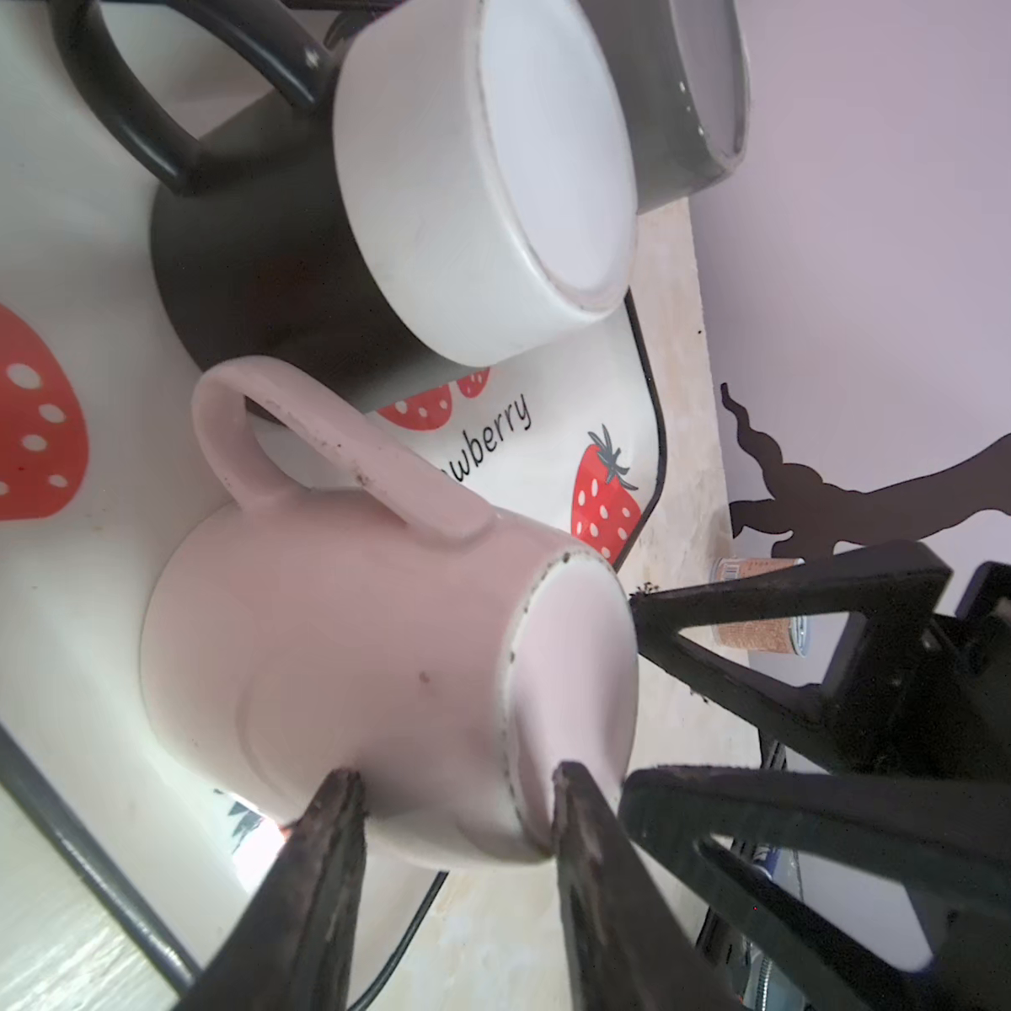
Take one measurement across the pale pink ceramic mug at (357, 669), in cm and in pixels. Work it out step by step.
True size: about 7.7 cm
Edge pixels: (269, 815), (468, 489)
Size in the image = sqrt((468 - 269)^2 + (815 - 489)^2) = 382 px
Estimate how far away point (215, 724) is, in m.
0.123
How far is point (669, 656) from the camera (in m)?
0.166
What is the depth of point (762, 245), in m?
0.538
